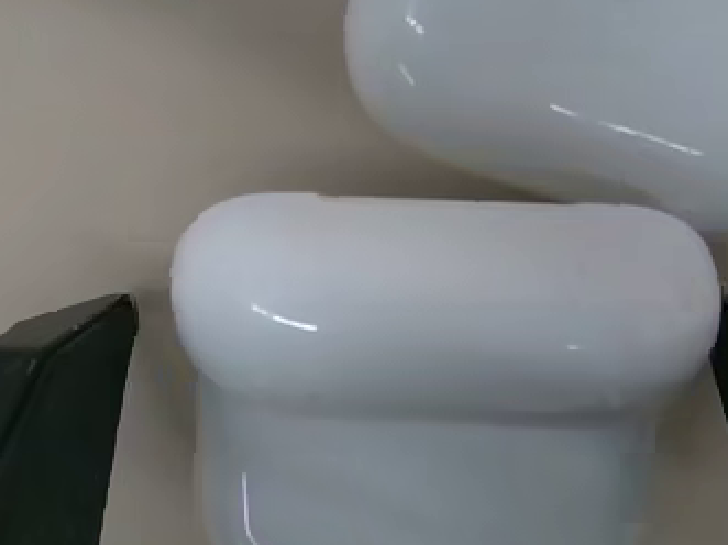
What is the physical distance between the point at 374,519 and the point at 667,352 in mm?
35

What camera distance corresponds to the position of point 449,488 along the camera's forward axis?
90 mm

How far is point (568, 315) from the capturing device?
0.077 metres

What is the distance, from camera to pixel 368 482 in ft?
0.298

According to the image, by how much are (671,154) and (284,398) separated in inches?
1.67

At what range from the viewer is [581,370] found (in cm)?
7.8

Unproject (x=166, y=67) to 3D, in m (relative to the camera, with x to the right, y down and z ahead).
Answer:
(-0.021, -0.022, 0.091)

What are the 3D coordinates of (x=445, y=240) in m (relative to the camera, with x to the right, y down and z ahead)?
(0.007, -0.003, 0.078)

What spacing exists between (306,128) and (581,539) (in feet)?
0.174

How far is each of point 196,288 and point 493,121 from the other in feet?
0.103

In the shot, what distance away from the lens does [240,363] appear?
0.079 meters

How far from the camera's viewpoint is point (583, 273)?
0.255 ft

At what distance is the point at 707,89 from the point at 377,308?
36mm

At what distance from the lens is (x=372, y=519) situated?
0.092 metres

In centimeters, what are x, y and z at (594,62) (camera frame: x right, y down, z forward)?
(2.1, -1.9, 7.9)

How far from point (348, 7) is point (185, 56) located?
0.019 m

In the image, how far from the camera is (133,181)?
0.313 ft

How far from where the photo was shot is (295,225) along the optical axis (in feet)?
0.258
